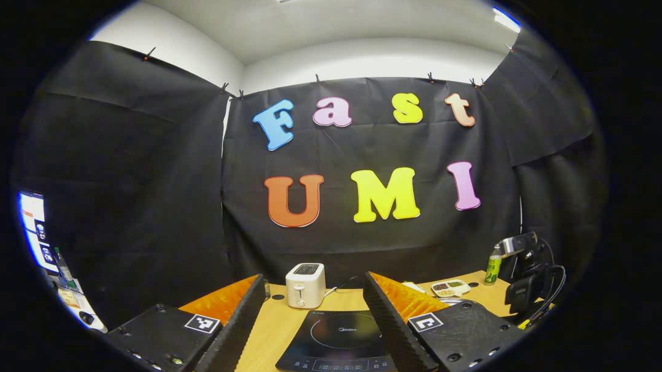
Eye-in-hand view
[request] How much distance lies between the white toaster seen at (305, 285) and the spot at pixel (335, 250), point to point (centimetres)?
[reply] 36.1
[request] Is the white toaster seen at (305, 285) nearer than 100 cm to the camera or not?
[reply] yes
[request] What distance separates the spot at pixel (386, 128) from the spot at pixel (443, 256) (centimetres)?
[reply] 84.9
[request] how far is the spot at pixel (204, 260) from the spot at pixel (314, 180) in real life
(Unit: centimetres)
[reply] 73.1
[request] Judging from the image, how far is the spot at pixel (181, 213) from the spot at pixel (432, 204) (centimetres)?
[reply] 123.5
[request] Ranking the spot at pixel (443, 256) and the spot at pixel (386, 128) by distance from the camera, which comes out farther?
[reply] spot at pixel (386, 128)
[request] Camera distance of the spot at pixel (314, 180) (centimetres)?
[reply] 99.3
